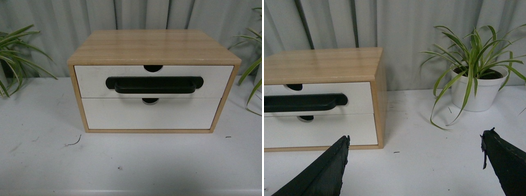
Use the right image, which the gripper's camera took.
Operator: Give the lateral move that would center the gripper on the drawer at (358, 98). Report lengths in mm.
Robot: 87 millimeters to the left
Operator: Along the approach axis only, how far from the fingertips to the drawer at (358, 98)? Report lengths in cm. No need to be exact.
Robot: 23 centimeters
